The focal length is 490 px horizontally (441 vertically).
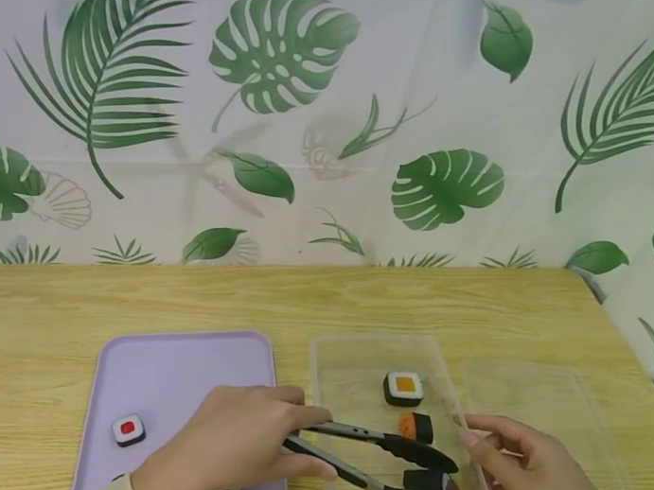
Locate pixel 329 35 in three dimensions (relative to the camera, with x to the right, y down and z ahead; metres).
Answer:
(0.001, -0.229, 0.505)

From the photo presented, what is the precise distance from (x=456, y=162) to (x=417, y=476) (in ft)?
1.338

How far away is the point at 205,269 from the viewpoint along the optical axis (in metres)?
0.726

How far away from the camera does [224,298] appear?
2.241ft

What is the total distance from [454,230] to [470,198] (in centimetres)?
6.6

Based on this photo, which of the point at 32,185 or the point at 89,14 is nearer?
the point at 89,14

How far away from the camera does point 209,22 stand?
0.479m

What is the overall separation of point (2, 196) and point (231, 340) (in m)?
0.367

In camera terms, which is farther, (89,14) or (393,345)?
(393,345)

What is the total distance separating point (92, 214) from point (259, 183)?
23.8cm

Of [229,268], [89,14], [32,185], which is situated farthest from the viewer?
[229,268]

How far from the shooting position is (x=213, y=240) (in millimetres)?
704

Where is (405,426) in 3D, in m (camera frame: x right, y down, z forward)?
(0.086, 0.222, 0.544)

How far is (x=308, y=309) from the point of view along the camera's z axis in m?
0.684

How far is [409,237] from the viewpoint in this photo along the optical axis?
28.97 inches

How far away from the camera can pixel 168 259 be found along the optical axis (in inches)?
28.20

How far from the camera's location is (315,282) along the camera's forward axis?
729 millimetres

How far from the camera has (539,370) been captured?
2.154ft

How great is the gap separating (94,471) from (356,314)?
39.0 centimetres

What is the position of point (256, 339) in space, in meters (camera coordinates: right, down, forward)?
(-0.092, 0.135, 0.622)

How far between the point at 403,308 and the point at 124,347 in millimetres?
383

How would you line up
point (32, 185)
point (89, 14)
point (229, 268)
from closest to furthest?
point (89, 14) < point (32, 185) < point (229, 268)
